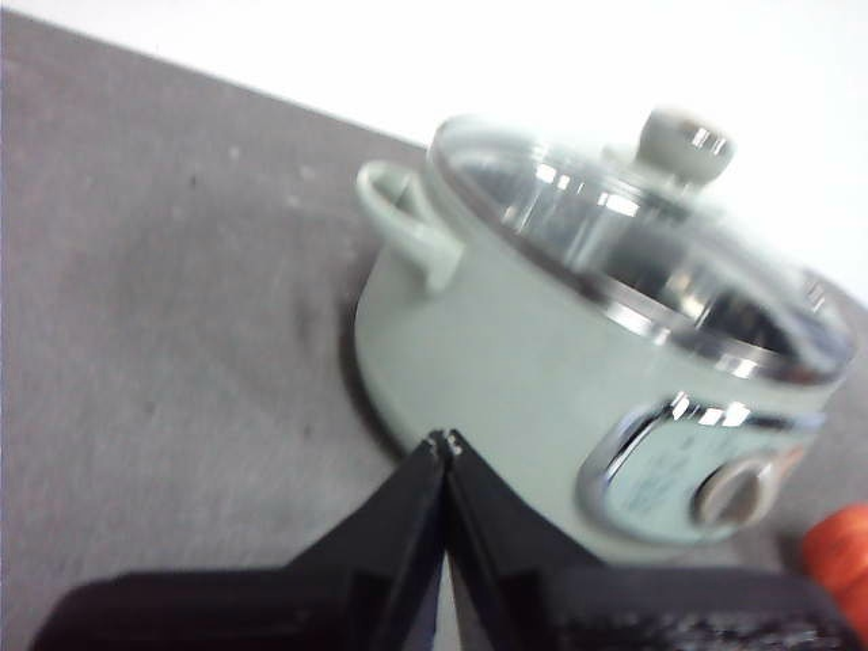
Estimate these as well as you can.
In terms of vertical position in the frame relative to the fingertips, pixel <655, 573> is further down.
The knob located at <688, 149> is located 22.7 centimeters from the end effector's fingertips.
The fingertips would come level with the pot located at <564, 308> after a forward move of 11.0 centimeters.
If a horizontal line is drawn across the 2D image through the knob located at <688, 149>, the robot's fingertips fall below it.
